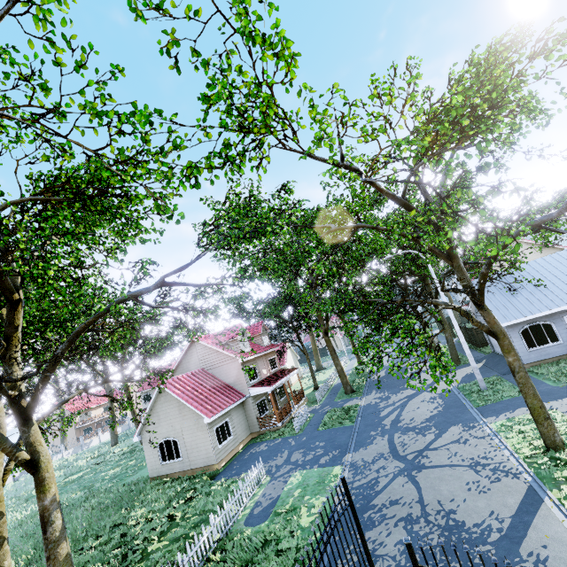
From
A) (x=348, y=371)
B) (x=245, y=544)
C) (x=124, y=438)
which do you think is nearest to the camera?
(x=245, y=544)

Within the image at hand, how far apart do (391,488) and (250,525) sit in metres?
6.04

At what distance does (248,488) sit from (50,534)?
7.94 m

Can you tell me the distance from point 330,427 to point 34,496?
101 ft

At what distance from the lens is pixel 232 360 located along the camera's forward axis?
81.2 feet

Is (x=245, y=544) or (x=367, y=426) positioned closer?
(x=245, y=544)

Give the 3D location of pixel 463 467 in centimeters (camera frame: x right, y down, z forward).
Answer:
(708, 722, 1114)

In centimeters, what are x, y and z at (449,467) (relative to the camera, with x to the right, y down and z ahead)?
(670, 741, 1143)

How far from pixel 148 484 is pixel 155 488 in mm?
907

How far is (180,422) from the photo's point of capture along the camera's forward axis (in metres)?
20.2

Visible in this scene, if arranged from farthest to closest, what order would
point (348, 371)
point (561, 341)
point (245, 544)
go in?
point (348, 371) > point (561, 341) > point (245, 544)

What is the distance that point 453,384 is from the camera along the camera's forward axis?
818 inches

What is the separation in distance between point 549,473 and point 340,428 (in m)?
11.9

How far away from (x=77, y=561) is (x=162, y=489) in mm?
5020

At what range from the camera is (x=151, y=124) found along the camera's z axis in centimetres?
618

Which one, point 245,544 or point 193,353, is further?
point 193,353

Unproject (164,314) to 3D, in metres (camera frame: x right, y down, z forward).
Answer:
(-5.99, 1.58, 14.24)

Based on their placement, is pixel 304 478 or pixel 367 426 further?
pixel 367 426

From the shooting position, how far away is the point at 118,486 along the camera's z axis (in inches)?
846

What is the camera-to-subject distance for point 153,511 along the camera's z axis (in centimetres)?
1515

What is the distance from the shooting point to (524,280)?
19.9m

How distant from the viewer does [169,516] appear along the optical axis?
1497 cm

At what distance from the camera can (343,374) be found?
2814 centimetres
